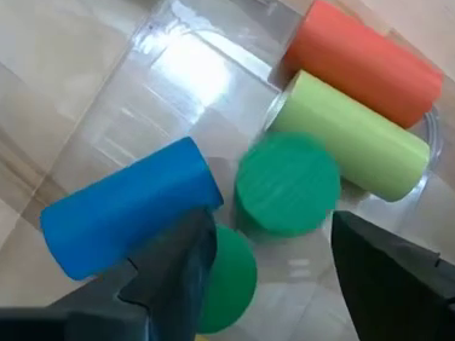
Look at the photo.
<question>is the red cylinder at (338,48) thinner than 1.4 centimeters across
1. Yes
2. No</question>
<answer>2</answer>
